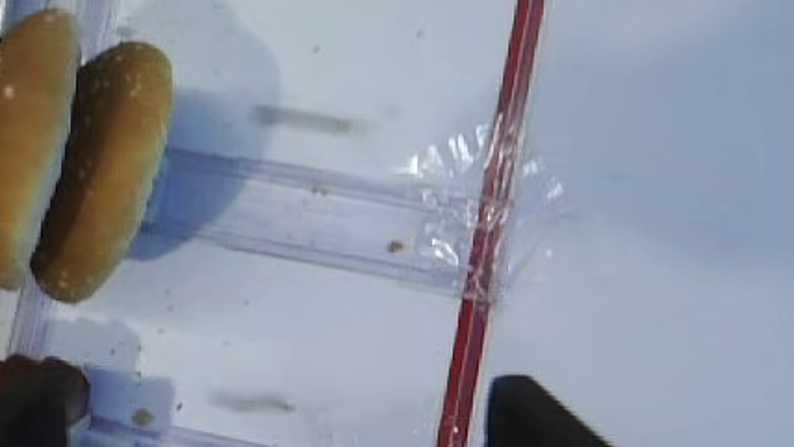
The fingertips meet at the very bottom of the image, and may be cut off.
The forward distance from the fingertips along the approach axis to the paired bun halves seen at (64, 171) is 0.156 m.
With respect to the fingers, the paired bun halves seen at (64, 171) are located on the left.
